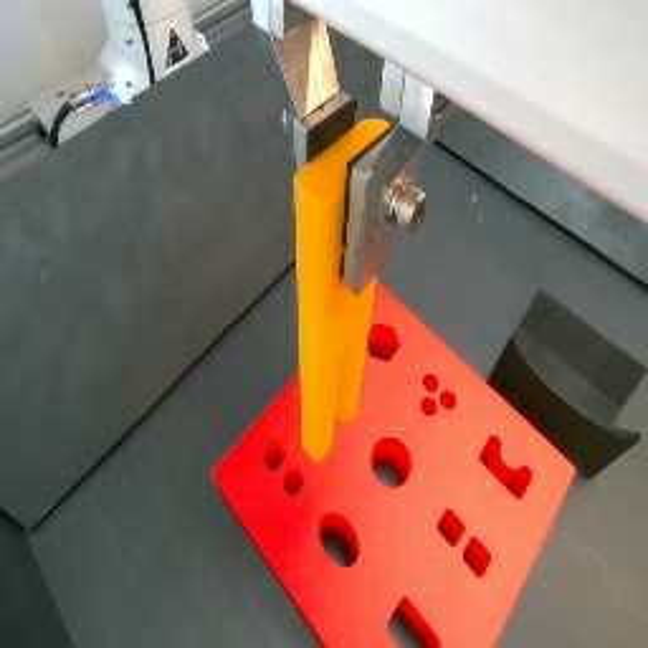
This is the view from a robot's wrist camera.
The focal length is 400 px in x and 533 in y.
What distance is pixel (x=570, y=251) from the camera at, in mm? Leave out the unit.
524
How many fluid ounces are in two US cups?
There are 16 US fluid ounces in two US cups.
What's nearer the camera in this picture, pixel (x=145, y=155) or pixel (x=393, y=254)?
pixel (x=145, y=155)
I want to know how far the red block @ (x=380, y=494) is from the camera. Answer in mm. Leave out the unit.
339
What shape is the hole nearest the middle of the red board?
Round.
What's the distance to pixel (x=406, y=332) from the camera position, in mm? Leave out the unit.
411
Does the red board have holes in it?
Yes, the red board has several holes in it.
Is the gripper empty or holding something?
The gripper is holding something between its jaws.
